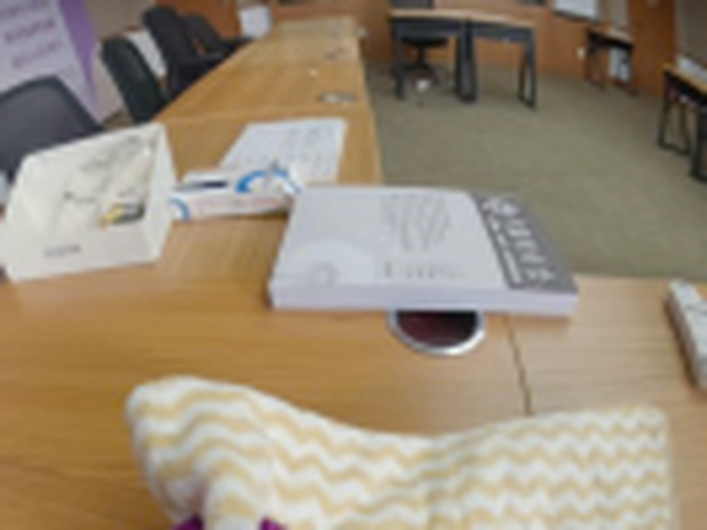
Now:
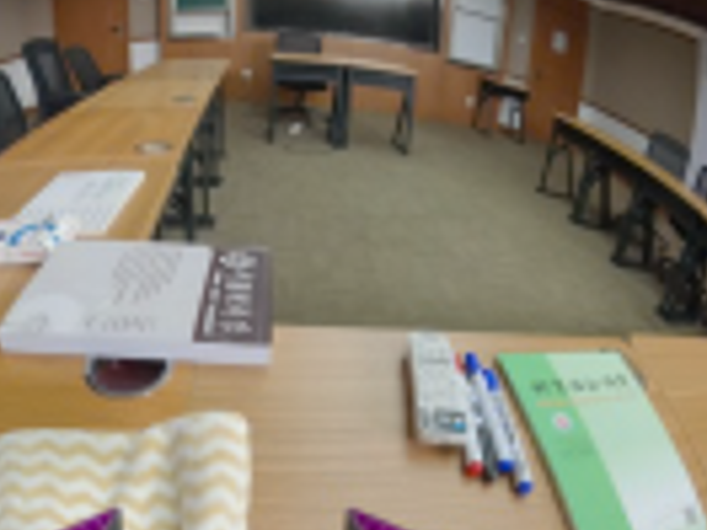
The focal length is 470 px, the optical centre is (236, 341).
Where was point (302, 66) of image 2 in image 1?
[425, 22]
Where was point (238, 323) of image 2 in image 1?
[540, 270]
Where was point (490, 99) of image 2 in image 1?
[598, 50]
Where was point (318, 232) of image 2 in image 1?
[471, 188]
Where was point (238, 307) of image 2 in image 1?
[531, 254]
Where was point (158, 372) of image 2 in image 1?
[470, 324]
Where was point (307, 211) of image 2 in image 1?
[455, 166]
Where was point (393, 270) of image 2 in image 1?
[549, 225]
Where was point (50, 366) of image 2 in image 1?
[344, 322]
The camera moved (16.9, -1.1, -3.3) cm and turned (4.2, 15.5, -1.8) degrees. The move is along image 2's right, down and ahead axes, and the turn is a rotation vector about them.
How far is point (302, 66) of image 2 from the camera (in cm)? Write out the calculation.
Same point in image 1: (425, 22)
Lens distortion: too large to triangulate
Depth: about 329.9 cm
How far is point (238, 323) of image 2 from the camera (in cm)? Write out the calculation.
Same point in image 1: (540, 270)
Lens distortion: too large to triangulate
Depth: about 45.8 cm
